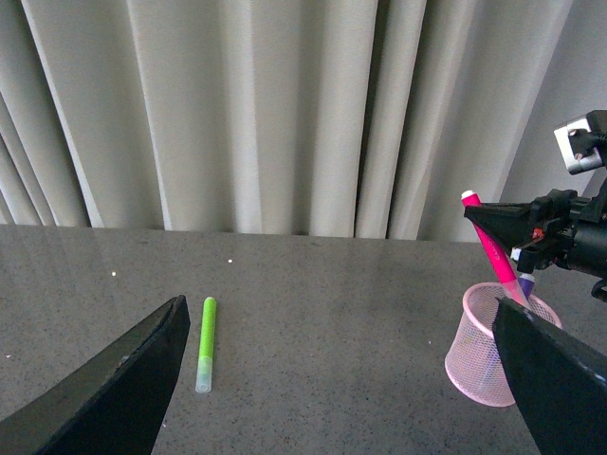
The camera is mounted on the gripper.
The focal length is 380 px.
Query: Along the direction of approach, how far does the pink pen at pixel (493,246) lie ahead of the tips in inches?
Result: 8.2
Query: Tell me the sideways distance I'd have to cover to line up with the pink pen at pixel (493,246). (Unit: inches) Positive means right.
Result: 6.4
